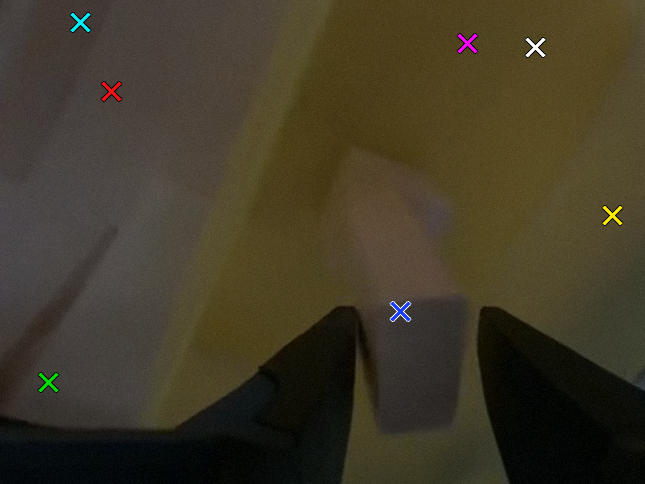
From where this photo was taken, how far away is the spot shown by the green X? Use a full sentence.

The estimated depth of the spot shown by the green X from the camera is 18.6 cm.

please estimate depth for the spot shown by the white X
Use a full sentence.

The camera depth at the spot shown by the white X is 15.8 cm.

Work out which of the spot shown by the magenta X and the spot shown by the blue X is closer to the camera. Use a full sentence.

Checking the spot shown by the magenta X against the spot shown by the blue X, the one with less depth is the spot shown by the blue X.

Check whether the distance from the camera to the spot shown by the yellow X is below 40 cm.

yes

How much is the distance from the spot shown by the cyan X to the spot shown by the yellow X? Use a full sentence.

The segment joining the spot shown by the cyan X and the spot shown by the yellow X has a length of 17.4 cm.

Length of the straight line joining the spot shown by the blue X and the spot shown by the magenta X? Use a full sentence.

A straight line from the spot shown by the blue X to the spot shown by the magenta X would be 10.2 cm long.

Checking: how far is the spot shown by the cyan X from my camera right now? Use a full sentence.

The distance between the camera and the spot shown by the cyan X comes out to 13.6 cm.

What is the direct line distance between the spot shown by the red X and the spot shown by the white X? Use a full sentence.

The 3D distance between the spot shown by the red X and the spot shown by the white X comes to 12.8 cm.

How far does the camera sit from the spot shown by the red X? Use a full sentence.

Relative to the camera, the spot shown by the red X sits at a depth of 14.5 cm.

